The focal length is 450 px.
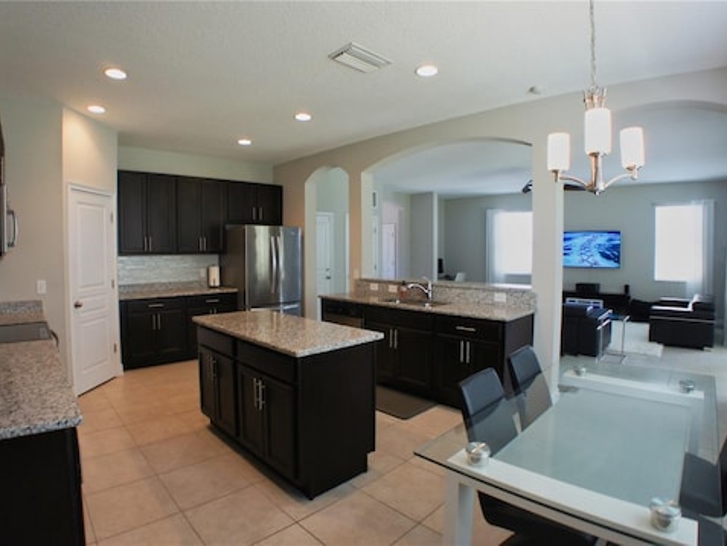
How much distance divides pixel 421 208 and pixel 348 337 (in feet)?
28.2

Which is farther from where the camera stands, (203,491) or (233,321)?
(233,321)

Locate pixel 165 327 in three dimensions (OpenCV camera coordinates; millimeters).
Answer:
(-2377, 650, 5372)

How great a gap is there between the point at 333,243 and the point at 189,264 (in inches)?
97.3

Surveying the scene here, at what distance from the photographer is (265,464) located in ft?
9.51

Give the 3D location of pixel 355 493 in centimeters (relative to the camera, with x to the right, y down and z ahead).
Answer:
(-4, 128, 259)

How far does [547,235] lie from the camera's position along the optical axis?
381 centimetres

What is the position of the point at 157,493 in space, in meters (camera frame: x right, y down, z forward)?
(-1.20, 1.28, 2.61)

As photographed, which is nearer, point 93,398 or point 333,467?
point 333,467

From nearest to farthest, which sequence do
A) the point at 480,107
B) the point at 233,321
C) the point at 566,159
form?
the point at 566,159 → the point at 233,321 → the point at 480,107

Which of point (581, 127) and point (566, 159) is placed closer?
point (566, 159)

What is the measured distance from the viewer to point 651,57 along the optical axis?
293 cm

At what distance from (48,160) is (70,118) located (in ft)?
1.56

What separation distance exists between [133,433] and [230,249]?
10.1ft

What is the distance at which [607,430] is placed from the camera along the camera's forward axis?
6.63 feet

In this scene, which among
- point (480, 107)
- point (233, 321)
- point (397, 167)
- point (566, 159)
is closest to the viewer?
point (566, 159)

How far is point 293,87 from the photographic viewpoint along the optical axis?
355cm

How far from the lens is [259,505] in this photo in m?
2.48

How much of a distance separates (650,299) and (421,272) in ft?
15.9

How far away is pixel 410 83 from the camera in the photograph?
3435 millimetres

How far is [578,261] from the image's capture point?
9780 millimetres

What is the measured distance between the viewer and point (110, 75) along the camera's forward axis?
3.28 meters

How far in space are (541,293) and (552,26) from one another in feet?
7.01
